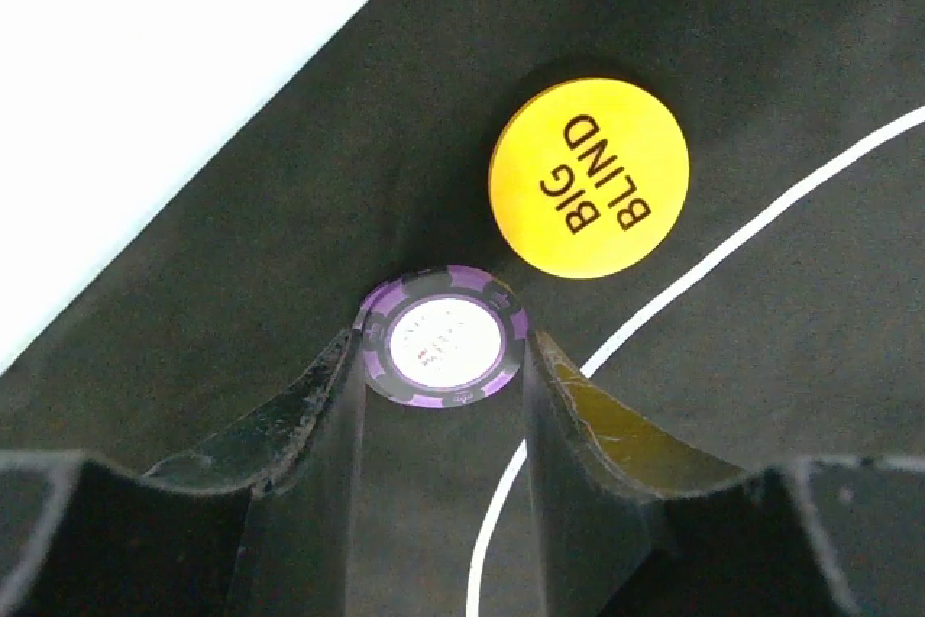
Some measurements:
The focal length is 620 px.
What direction should the gripper shift laterally to get closer to the yellow button?
=> Right
Image-space vertical direction needed to move the purple-edged chip onto the yellow button: up or down?
=> Up
What horizontal direction, left or right, takes the purple-edged chip to the yellow button in this picture?
=> Right
